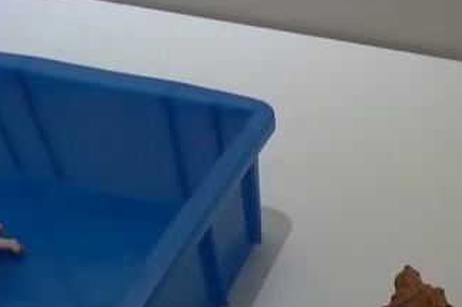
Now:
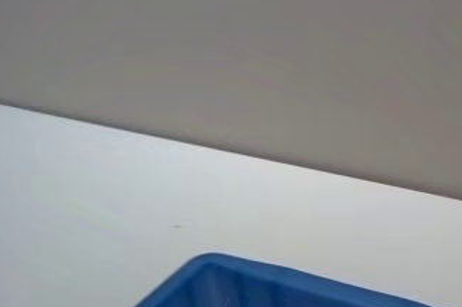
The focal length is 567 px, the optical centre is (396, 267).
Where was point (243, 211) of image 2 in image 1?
[19, 40]
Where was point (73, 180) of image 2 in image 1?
out of view
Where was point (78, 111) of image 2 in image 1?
out of view
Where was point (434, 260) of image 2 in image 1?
[240, 81]
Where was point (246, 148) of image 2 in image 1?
out of view
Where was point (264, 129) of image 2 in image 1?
out of view
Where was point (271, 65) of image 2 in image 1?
out of view
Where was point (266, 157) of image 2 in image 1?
out of view
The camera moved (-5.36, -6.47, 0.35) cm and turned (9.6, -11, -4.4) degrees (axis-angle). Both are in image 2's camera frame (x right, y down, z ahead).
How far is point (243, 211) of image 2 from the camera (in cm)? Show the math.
In image 1: (19, 40)
Lens distortion: too large to triangulate
Estimated depth ≈ 49.3 cm
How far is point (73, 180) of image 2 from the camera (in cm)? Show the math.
In image 1: out of view, so can't triangulate
Estimated depth ≈ 52.4 cm
